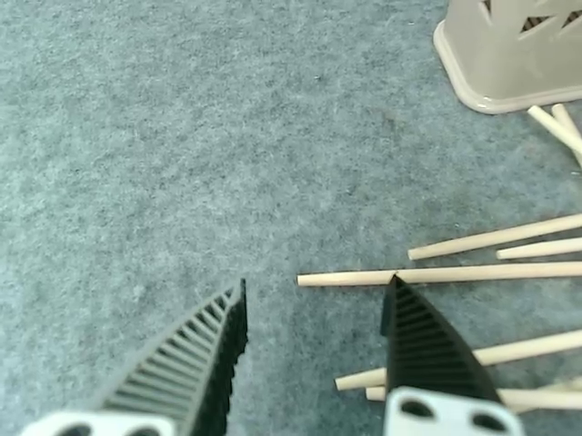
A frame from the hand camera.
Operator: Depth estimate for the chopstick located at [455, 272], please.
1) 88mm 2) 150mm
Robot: 2
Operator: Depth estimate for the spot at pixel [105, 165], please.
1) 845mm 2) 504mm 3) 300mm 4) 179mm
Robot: 4
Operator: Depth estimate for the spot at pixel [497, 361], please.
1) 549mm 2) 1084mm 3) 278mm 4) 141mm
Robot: 4
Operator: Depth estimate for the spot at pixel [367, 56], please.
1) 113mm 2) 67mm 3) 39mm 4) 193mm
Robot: 4
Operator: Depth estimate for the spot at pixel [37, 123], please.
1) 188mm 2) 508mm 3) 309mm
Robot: 1
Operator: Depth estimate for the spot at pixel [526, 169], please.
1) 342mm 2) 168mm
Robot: 2
